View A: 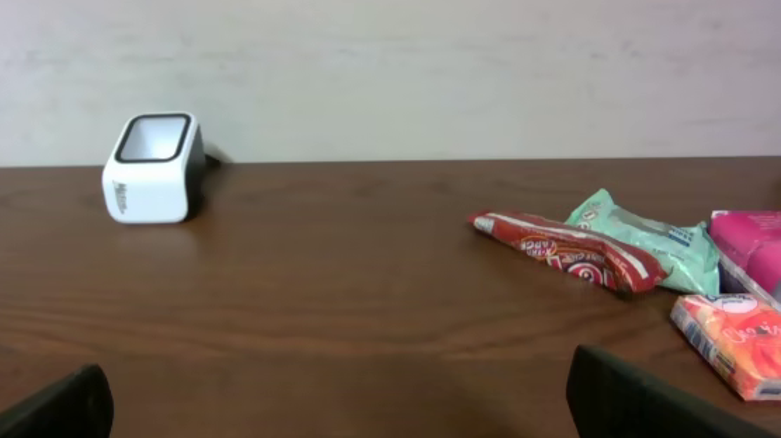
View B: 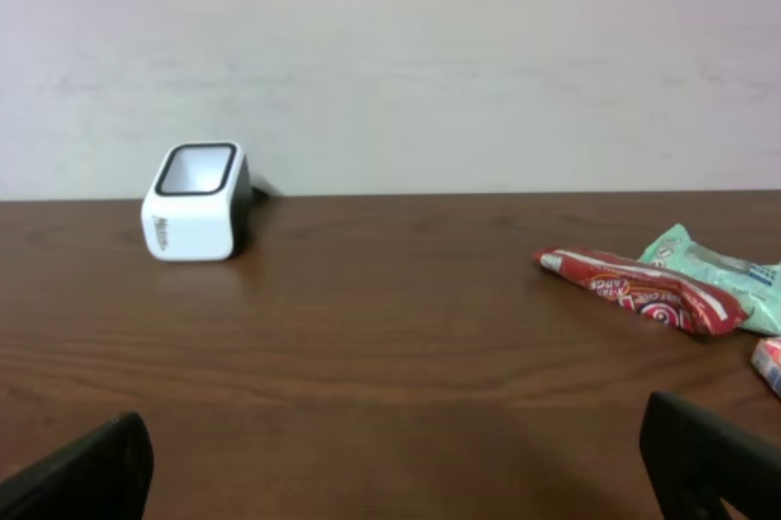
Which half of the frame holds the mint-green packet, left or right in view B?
right
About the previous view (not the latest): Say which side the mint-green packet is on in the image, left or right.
right
